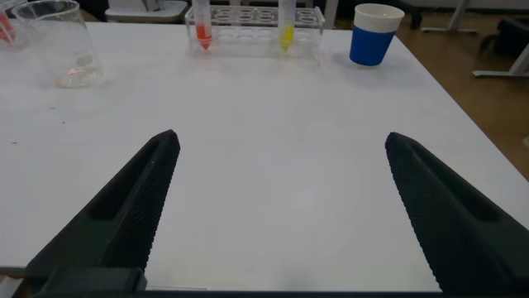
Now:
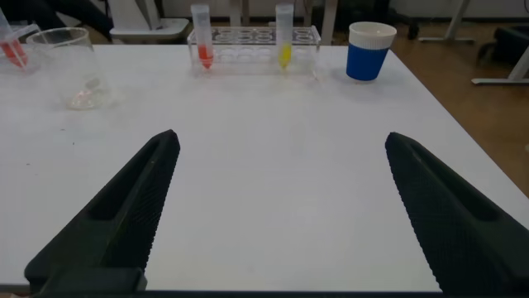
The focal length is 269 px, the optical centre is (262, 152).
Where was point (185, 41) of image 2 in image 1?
[183, 21]
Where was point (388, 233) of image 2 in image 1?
[390, 221]
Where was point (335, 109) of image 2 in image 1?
[337, 94]
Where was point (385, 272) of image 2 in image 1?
[387, 261]
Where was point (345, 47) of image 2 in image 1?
[349, 31]
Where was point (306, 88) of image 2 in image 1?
[308, 72]
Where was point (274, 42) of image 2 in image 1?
[275, 23]
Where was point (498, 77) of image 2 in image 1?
[500, 70]
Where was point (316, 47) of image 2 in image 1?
[320, 30]
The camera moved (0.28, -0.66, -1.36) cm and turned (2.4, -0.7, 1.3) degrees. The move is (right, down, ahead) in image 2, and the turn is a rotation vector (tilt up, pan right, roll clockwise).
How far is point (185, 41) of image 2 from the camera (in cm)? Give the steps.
Match in image 1: (183, 21)
Lens distortion: small
With the camera's turn undone = (183, 21) rotated by (-2.4, 0.7, -1.3) degrees = (185, 37)
Parallax in y = 37 - 41 = -4 px, too small to triangulate
Depth by eye ≈ 218.5 cm
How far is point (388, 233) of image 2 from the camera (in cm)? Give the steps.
Match in image 1: (390, 221)
Lens distortion: small
With the camera's turn undone = (390, 221) rotated by (-2.4, 0.7, -1.3) degrees = (397, 231)
Parallax in x = 397 - 388 = 9 px, too small to triangulate
Depth by eye ≈ 26.8 cm
